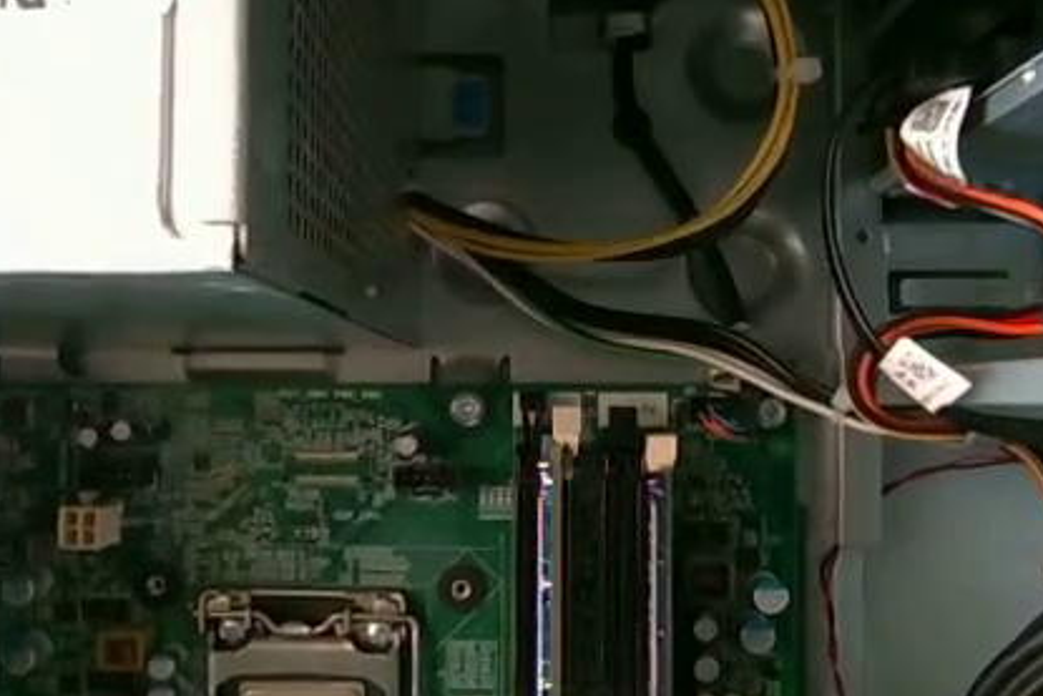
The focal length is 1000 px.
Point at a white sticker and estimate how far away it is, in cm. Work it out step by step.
Location: (936, 385)
Edge pixels: (887, 351), (957, 401)
Span in the image = √((957 − 887)² + (401 − 351)²) = 86 px
True span ≈ 1.4 cm
Depth = focal length × true span / span in the image = 1000 × 1.4 / 86 = 16.3 cm
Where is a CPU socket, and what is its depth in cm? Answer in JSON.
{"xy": [310, 669], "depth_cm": 23.7}
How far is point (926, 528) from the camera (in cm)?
25.0
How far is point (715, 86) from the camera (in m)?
0.250
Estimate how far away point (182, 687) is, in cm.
24.2
